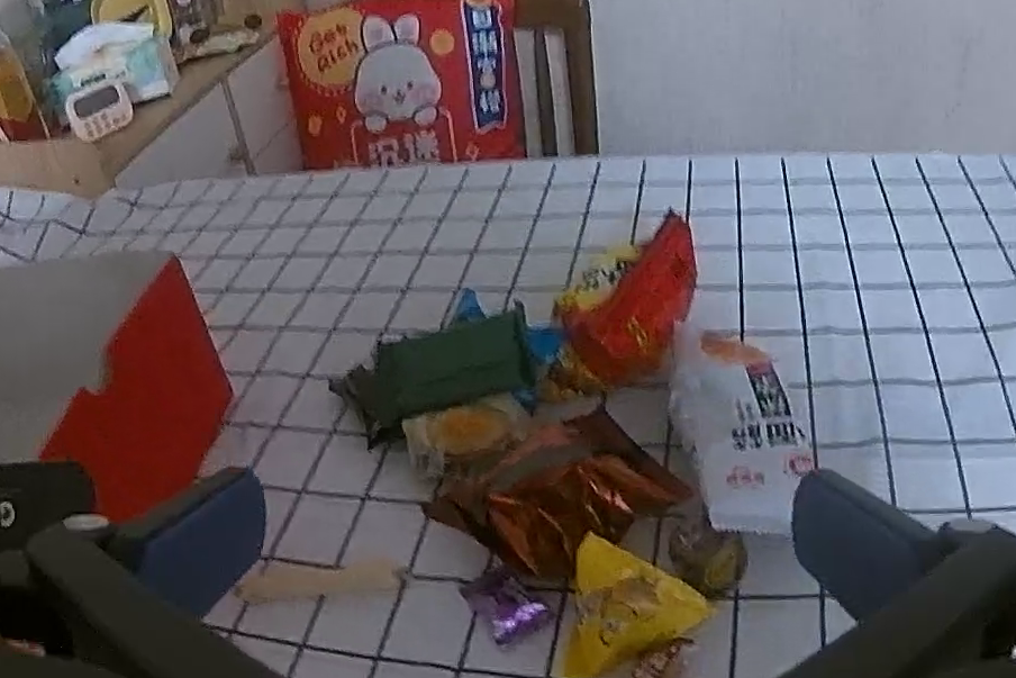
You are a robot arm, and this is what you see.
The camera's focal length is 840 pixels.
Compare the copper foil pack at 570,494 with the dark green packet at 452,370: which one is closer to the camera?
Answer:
copper foil pack
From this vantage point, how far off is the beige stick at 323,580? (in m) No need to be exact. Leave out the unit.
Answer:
0.38
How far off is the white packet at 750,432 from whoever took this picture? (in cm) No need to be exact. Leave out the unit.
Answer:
37
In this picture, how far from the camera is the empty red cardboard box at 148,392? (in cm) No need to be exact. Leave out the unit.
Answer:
41
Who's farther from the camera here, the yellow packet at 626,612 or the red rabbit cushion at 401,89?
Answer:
red rabbit cushion
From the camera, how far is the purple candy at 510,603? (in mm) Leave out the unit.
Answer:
347
